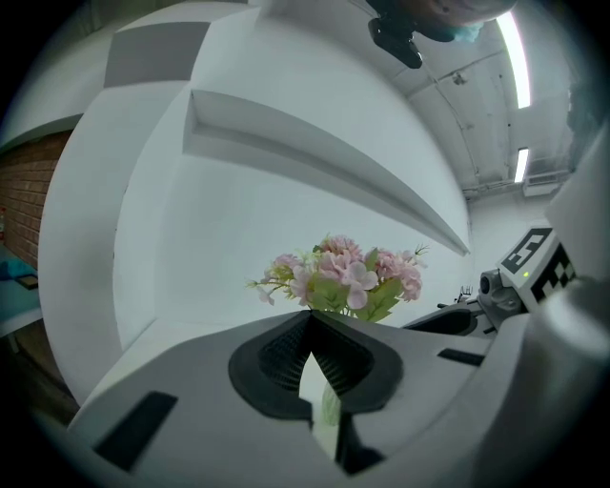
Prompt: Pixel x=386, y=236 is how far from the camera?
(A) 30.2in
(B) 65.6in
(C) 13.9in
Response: A

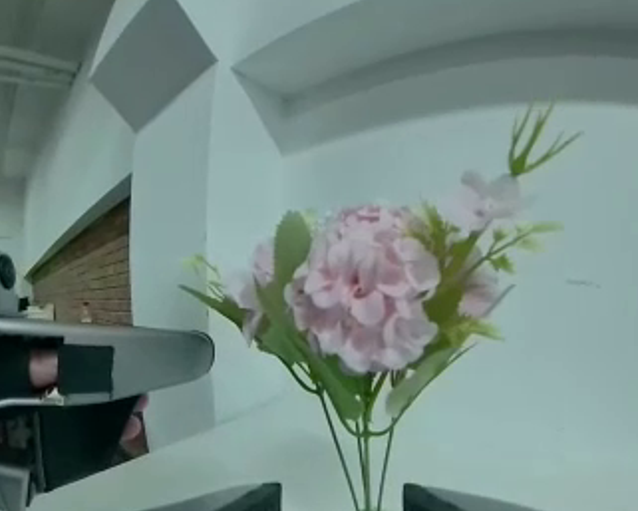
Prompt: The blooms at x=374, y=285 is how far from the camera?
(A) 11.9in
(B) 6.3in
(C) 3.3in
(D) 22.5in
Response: C

